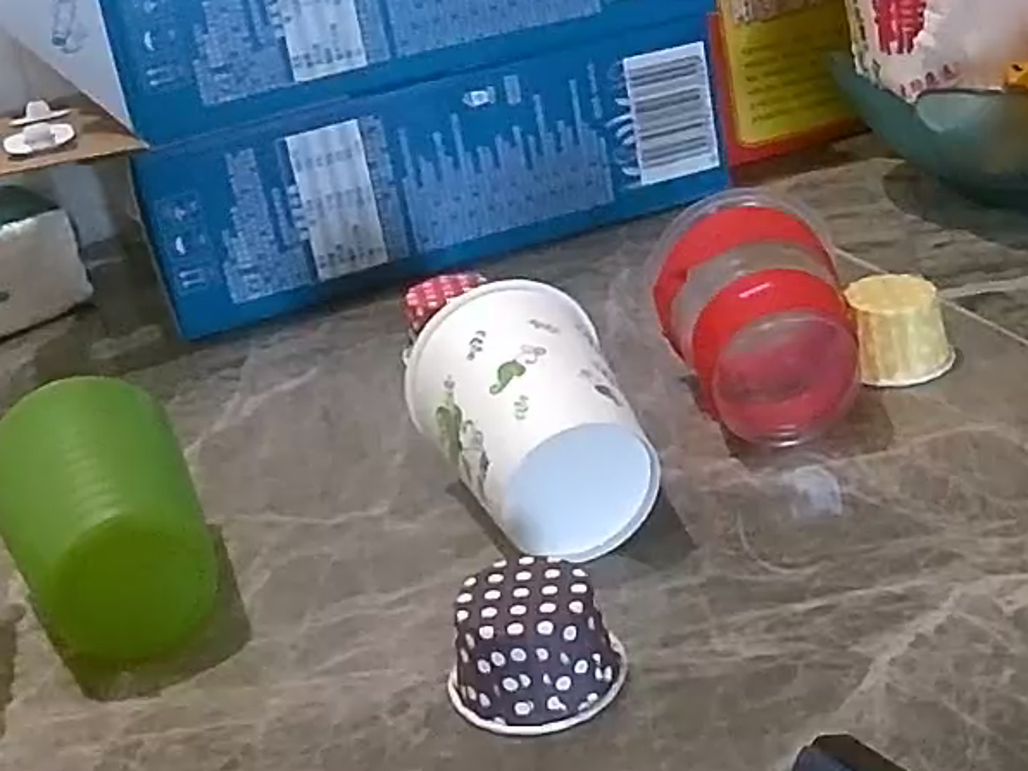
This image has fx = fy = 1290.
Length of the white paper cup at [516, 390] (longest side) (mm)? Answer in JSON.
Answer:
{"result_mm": 98}
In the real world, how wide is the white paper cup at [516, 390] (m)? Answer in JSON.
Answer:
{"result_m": 0.059}
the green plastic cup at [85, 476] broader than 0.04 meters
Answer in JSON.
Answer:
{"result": true}
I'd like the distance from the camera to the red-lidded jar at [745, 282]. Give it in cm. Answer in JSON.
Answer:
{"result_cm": 42.4}
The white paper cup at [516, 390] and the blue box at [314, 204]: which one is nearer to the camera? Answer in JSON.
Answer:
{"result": "white paper cup"}
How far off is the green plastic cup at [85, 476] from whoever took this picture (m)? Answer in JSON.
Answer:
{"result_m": 0.397}
